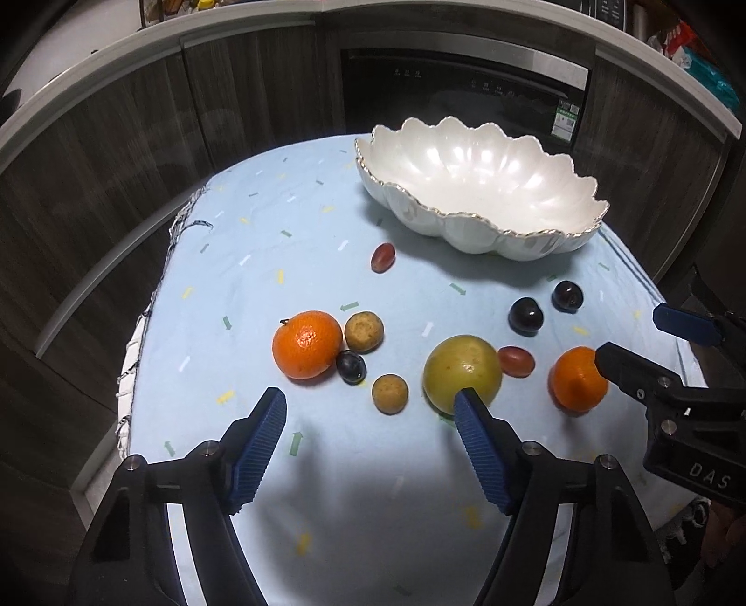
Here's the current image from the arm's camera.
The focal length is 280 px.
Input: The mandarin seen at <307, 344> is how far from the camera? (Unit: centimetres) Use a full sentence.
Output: The distance from the camera to the mandarin seen at <307, 344> is 16.0 centimetres.
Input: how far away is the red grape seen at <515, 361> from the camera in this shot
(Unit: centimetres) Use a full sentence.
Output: Seen from the camera, the red grape seen at <515, 361> lies at a depth of 17.0 centimetres.
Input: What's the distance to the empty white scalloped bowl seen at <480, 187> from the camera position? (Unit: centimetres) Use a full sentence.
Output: The range from the camera to the empty white scalloped bowl seen at <480, 187> is 31.7 centimetres.
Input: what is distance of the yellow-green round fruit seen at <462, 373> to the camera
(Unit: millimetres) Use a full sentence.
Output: From the lens, the yellow-green round fruit seen at <462, 373> is about 141 millimetres away.
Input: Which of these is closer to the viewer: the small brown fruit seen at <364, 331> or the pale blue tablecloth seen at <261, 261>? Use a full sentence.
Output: Depth-wise, of the small brown fruit seen at <364, 331> and the pale blue tablecloth seen at <261, 261>, the nearer is the small brown fruit.
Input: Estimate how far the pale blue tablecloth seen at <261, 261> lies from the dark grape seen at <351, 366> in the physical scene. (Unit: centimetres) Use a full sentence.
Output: Between the dark grape seen at <351, 366> and the pale blue tablecloth seen at <261, 261>, the distance is 14.6 centimetres.
